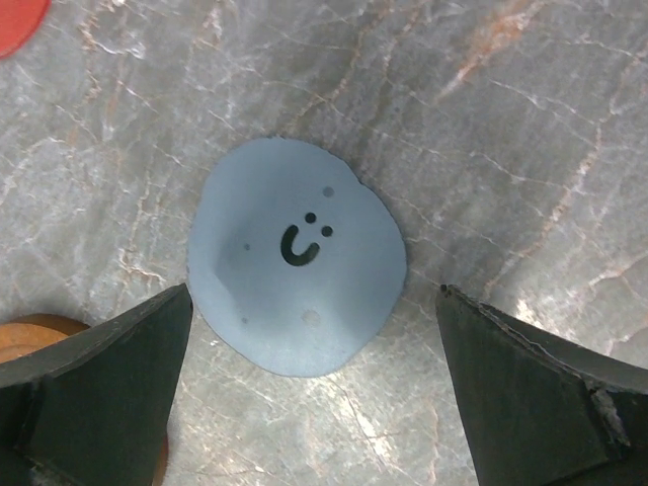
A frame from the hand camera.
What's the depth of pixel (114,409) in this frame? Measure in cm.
About 9.3 cm.
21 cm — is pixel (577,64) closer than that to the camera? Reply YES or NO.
YES.
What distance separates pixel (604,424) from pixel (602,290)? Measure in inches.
About 3.7 in.
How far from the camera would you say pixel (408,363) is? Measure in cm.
About 16.1 cm.
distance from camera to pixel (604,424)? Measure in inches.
About 2.5 in.
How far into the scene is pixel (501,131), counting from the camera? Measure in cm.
About 14.0 cm.
